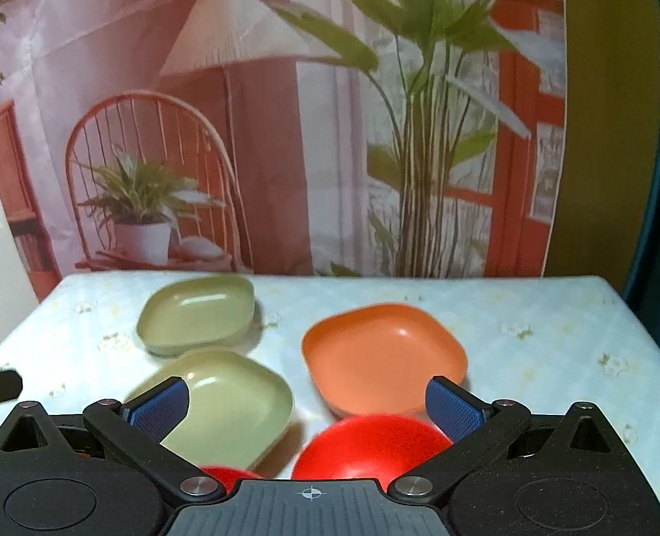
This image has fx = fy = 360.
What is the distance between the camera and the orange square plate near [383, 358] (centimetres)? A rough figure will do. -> ~36 centimeters
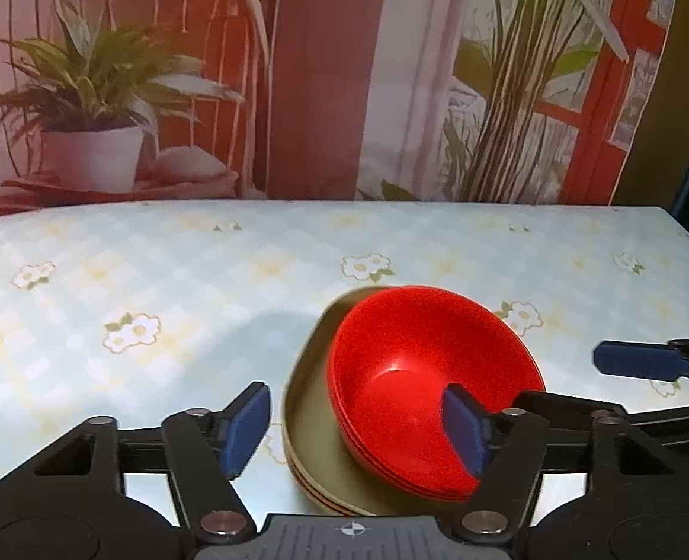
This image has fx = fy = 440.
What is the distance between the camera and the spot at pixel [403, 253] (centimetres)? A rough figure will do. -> ~41 centimeters
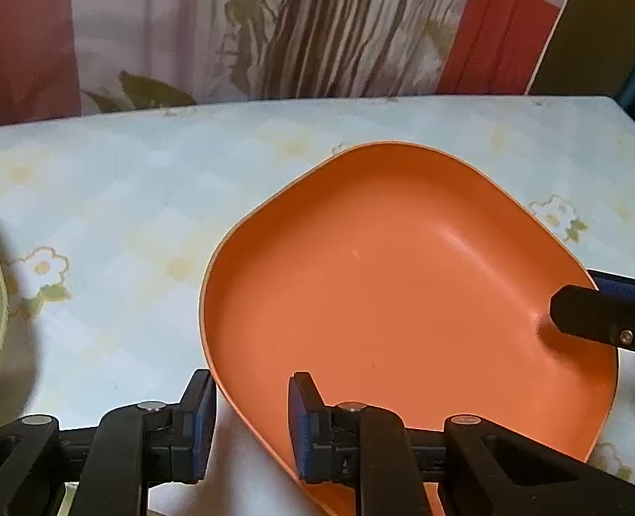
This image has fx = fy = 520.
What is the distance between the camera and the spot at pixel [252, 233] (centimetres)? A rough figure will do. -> ~18 centimeters
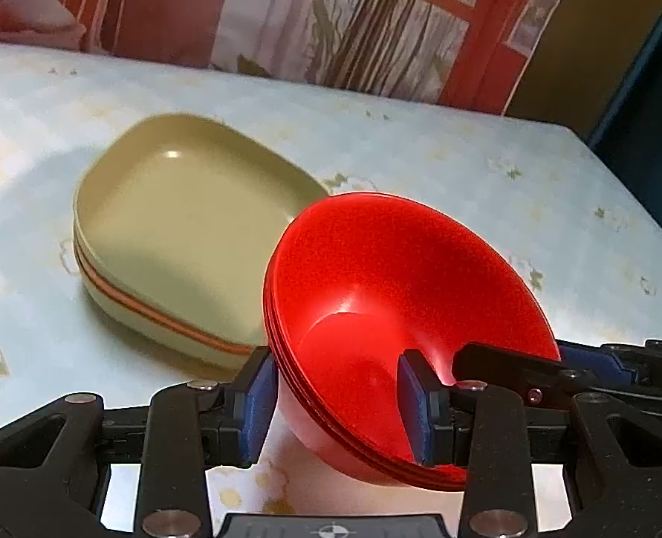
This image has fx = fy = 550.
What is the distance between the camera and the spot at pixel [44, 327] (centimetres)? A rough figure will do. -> ~26 centimeters
